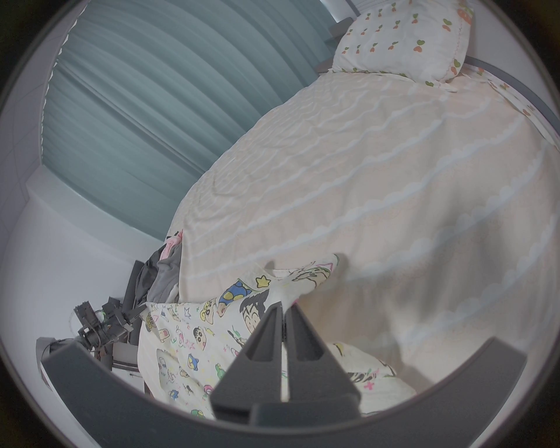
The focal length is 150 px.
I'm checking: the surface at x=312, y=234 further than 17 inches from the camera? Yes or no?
No
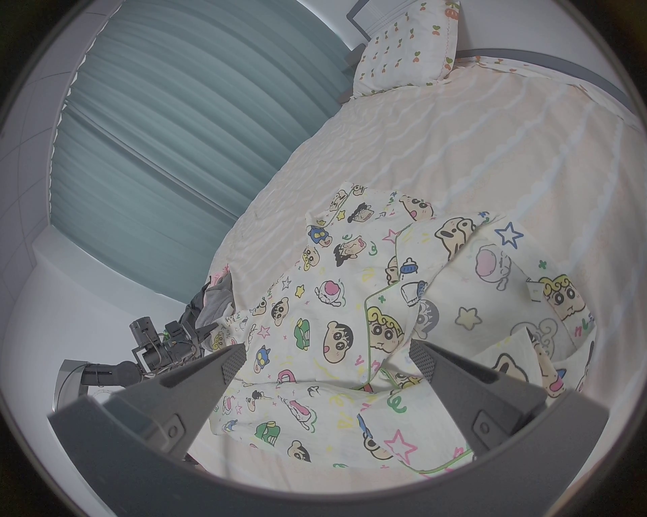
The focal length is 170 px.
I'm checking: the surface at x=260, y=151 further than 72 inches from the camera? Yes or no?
No
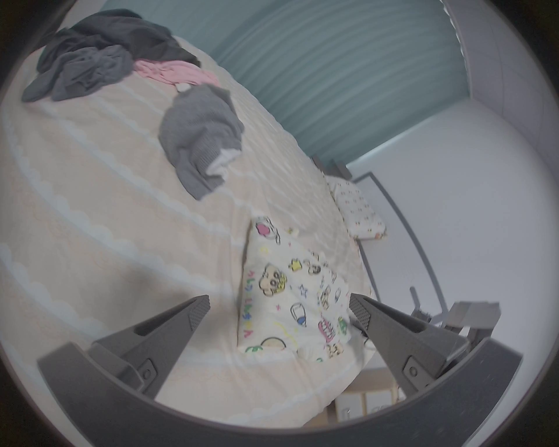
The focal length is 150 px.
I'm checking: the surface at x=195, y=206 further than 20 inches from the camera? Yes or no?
No
